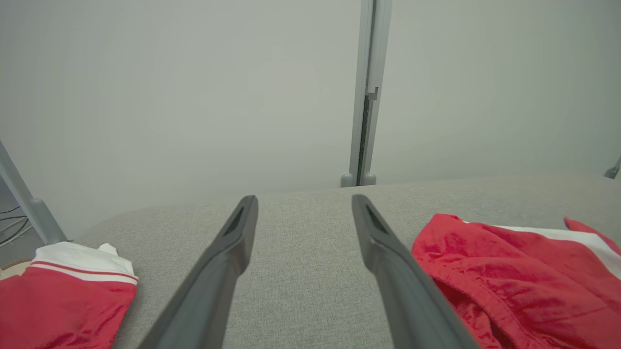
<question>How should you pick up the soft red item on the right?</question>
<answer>Pinch a raised fold and lift</answer>
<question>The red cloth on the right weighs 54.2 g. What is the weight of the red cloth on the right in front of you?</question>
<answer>54.2 g</answer>
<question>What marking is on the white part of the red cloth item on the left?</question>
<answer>A thin red stripe</answer>
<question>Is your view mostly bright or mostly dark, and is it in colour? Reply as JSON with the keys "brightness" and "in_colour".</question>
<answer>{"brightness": "bright", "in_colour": true}</answer>
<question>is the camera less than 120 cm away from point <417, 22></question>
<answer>Yes</answer>
